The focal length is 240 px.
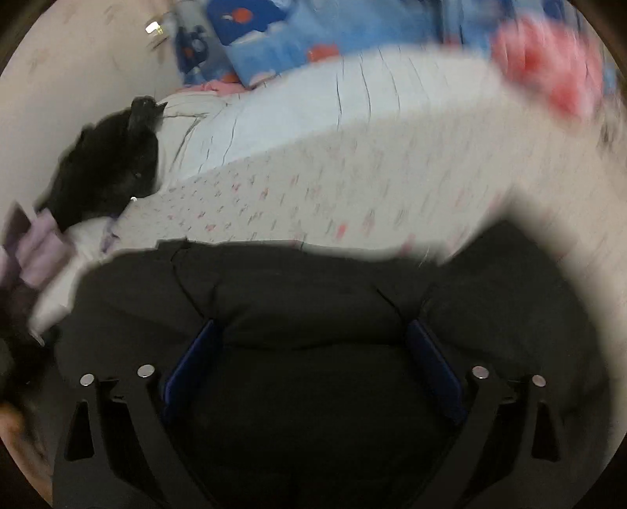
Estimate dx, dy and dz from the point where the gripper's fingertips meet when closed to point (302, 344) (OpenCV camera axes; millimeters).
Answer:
(-6, 15, 4)

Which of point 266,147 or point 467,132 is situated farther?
point 266,147

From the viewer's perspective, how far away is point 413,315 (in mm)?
131

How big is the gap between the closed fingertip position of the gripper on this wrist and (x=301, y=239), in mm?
164

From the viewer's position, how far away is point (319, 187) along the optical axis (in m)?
0.328

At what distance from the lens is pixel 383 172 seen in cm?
30.1

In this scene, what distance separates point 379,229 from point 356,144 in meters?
0.189

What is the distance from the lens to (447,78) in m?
0.339

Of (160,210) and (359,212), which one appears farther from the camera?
(160,210)

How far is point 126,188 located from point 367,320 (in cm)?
65.6

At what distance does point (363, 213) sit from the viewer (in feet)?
0.893

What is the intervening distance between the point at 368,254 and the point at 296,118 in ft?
1.175

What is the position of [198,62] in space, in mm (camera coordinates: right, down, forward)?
(-413, -703, 594)

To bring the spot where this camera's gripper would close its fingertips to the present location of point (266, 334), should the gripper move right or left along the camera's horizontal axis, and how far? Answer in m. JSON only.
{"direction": "left", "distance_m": 0.028}

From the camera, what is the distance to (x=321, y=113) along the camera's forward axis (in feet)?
1.370

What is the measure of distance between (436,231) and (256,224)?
23.1 centimetres

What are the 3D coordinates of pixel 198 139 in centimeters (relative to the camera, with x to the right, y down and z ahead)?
(-30.8, -31.6, 55.0)

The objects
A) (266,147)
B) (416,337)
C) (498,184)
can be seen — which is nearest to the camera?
(416,337)

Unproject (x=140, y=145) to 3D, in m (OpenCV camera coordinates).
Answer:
(-0.460, -0.296, 0.479)

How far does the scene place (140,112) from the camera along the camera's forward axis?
18.33 inches

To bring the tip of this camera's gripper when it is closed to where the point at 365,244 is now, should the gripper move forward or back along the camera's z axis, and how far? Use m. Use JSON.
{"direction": "forward", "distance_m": 0.118}

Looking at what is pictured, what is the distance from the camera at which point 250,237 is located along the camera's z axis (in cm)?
31.7

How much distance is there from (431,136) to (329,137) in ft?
0.590

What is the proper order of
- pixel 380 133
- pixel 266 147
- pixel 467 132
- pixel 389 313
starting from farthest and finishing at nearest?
pixel 266 147 > pixel 380 133 > pixel 467 132 > pixel 389 313

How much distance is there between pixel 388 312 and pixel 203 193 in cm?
43.7

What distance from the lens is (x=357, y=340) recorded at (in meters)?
0.132

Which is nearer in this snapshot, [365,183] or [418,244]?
[418,244]
